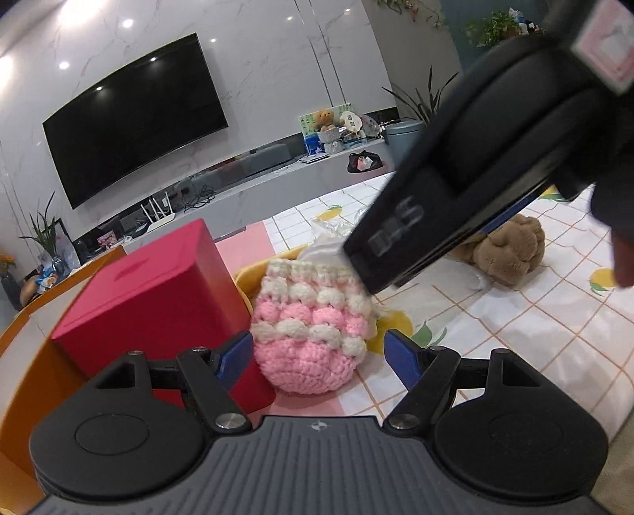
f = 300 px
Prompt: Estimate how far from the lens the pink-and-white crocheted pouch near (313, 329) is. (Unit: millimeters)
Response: Roughly 193 mm

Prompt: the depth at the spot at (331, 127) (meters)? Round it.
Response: Roughly 1.71 m

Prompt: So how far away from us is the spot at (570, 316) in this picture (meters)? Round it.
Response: Roughly 0.16 m

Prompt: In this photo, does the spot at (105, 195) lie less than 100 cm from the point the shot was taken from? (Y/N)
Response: N

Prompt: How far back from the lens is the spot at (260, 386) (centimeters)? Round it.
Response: Roughly 19 cm

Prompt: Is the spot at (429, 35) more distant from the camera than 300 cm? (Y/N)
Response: N

